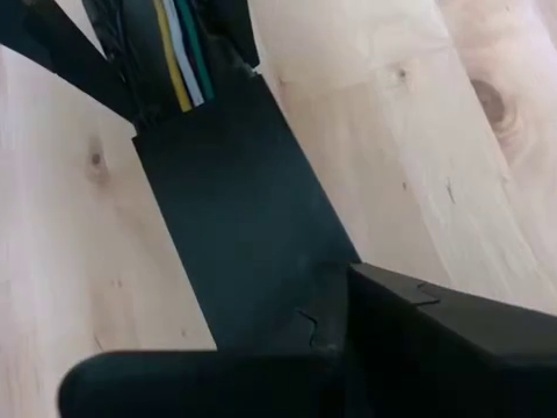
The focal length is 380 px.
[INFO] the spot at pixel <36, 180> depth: 0.192 m
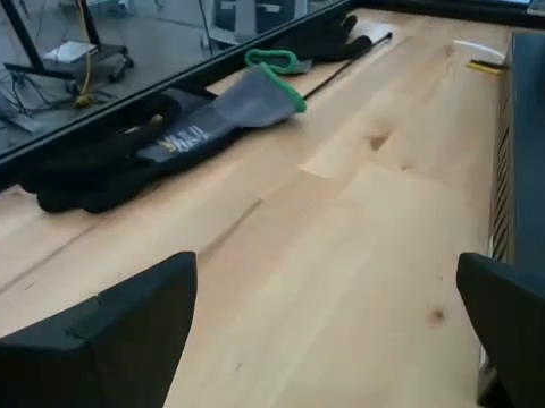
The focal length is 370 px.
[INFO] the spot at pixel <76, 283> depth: 0.227 m
